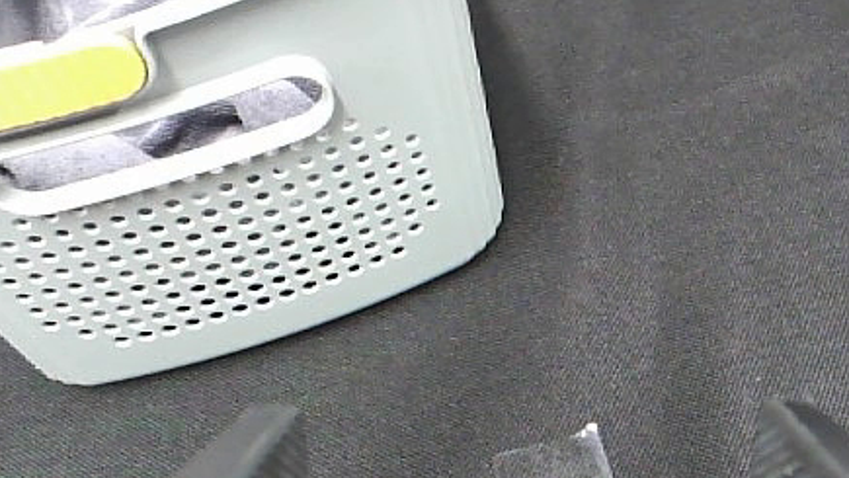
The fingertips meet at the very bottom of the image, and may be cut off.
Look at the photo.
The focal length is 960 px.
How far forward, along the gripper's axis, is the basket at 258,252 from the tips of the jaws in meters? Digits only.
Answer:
0.263
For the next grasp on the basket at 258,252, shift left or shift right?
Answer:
left
